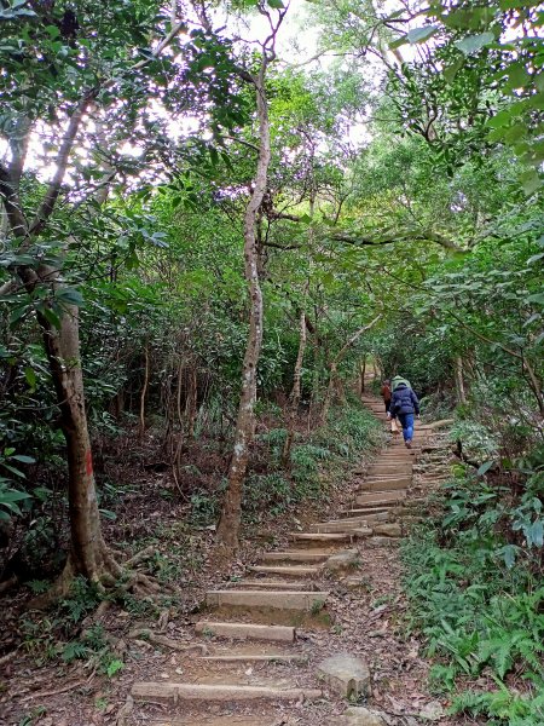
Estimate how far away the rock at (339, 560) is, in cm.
537.1
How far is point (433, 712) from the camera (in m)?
3.123
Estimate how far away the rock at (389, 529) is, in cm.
620.3
